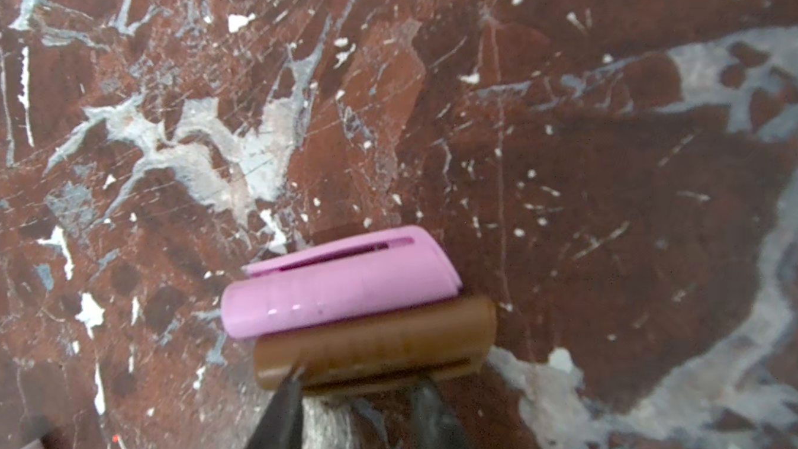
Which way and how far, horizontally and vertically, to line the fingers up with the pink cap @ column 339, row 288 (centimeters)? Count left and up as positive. (0.2, 2.2)
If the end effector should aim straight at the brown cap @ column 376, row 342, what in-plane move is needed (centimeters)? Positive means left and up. (-0.7, 1.5)
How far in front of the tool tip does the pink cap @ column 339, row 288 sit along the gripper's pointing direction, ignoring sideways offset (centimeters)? 0.9
